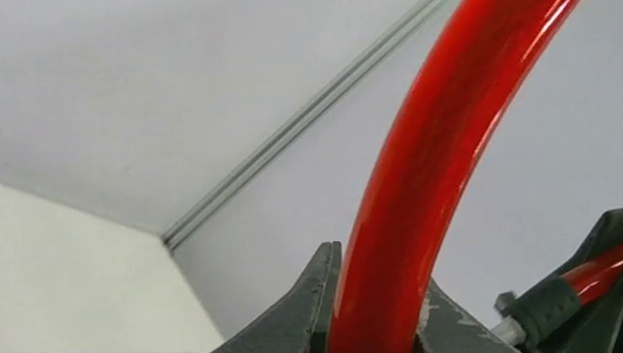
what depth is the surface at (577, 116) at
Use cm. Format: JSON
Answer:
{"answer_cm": 91.1}
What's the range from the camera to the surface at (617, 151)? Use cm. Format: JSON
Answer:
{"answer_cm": 87.0}
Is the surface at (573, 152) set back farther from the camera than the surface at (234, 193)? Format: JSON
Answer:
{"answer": false}
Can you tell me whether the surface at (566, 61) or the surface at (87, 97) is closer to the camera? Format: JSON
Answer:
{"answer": "surface at (87, 97)"}
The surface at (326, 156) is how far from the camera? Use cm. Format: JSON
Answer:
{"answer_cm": 107.1}
